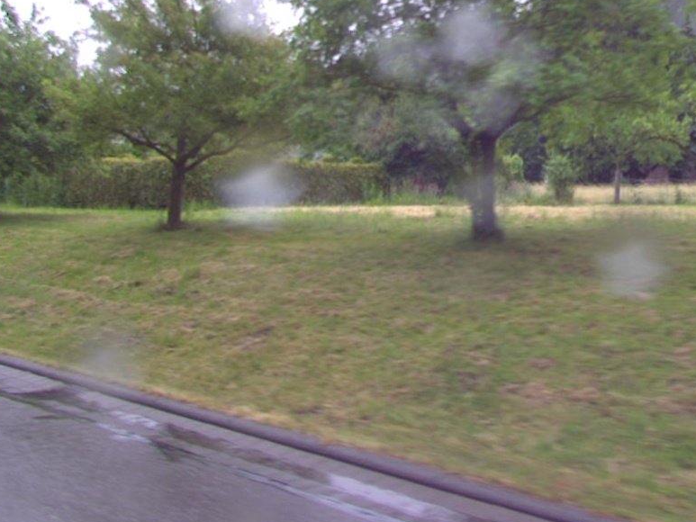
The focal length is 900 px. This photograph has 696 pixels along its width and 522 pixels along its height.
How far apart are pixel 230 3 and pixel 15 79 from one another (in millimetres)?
7432

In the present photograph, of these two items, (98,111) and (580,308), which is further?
(98,111)

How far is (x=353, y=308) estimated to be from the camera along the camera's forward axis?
9047mm

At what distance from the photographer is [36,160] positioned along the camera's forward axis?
23579 mm

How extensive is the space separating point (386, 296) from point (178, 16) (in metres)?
7.35

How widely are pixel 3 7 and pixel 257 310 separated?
1654 centimetres

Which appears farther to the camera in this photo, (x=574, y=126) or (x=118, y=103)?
(x=118, y=103)

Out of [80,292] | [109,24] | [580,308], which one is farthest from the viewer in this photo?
[109,24]

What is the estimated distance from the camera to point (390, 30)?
38.2 feet

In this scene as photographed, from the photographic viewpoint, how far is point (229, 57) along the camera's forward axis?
15.6 m

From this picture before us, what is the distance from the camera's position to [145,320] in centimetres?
1059

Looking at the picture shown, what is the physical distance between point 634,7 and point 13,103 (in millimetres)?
15809

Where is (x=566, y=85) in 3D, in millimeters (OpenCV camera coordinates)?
(2116, -1649, 8382)

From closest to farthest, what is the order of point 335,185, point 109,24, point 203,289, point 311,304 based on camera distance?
1. point 311,304
2. point 203,289
3. point 109,24
4. point 335,185

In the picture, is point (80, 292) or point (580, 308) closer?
point (580, 308)

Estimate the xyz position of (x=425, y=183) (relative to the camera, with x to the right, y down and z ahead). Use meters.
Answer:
(2.67, -2.57, 30.31)

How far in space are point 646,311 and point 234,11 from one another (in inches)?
419

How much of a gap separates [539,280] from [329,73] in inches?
151

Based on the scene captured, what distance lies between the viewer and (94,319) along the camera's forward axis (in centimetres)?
1108

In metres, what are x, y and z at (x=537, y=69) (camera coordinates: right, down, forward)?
(1.86, -1.82, 8.54)

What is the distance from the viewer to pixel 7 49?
20.8 metres

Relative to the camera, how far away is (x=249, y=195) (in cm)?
2688

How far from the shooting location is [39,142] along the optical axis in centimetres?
2072
